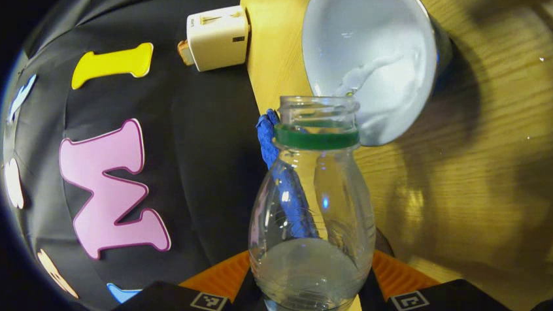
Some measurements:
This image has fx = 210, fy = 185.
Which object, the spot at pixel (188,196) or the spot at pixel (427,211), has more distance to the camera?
the spot at pixel (188,196)

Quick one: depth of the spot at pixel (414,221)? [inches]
5.5 inches

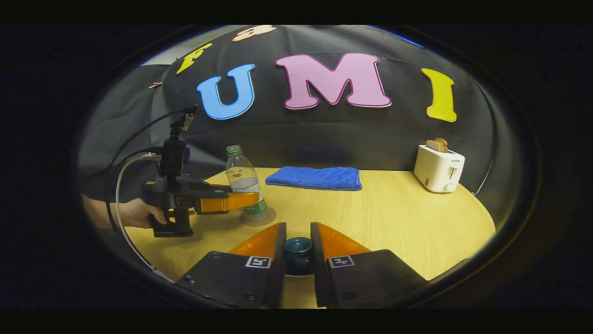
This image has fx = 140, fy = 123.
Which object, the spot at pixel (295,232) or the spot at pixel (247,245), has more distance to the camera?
the spot at pixel (295,232)

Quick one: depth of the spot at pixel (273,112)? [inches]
18.5 inches

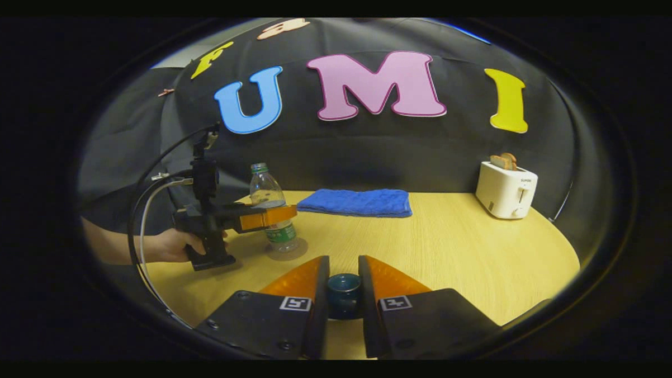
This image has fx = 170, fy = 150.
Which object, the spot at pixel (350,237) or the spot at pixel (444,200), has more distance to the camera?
the spot at pixel (444,200)

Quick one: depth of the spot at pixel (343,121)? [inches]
18.3 inches

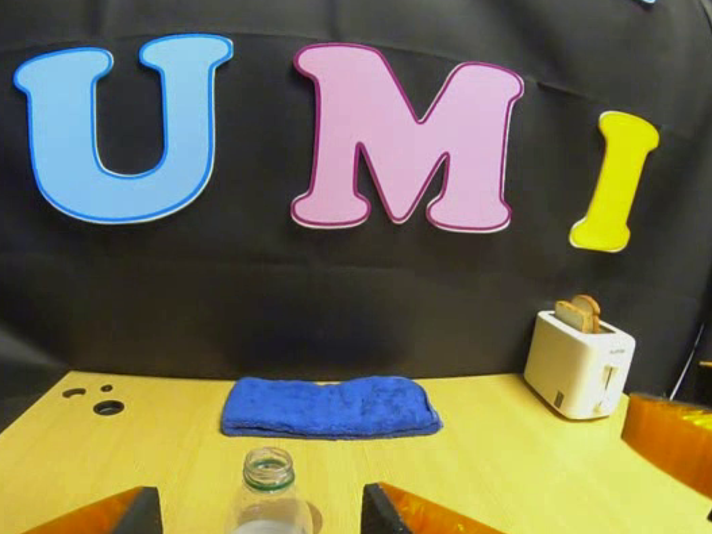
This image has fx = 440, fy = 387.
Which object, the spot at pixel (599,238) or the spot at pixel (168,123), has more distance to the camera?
the spot at pixel (599,238)

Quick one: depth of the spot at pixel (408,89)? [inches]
22.3 inches

